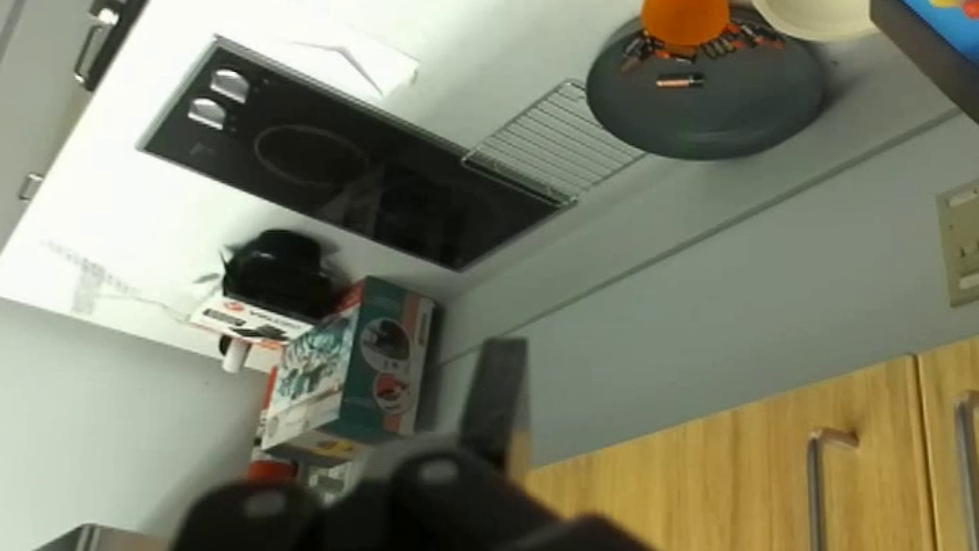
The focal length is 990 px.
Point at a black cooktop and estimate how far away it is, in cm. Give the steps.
Position in the image: (262, 129)
Opposite edges: (180, 96), (522, 232)
Apparent size = sqrt((522 - 180)^2 + (232 - 96)^2) = 368 px
Physical size: about 49.0 cm
Depth = focal length * physical size / apparent size = 990 * 49.0 / 368 = 131.8 cm
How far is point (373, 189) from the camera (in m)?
1.362
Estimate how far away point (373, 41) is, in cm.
108.7
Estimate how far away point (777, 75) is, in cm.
107.1
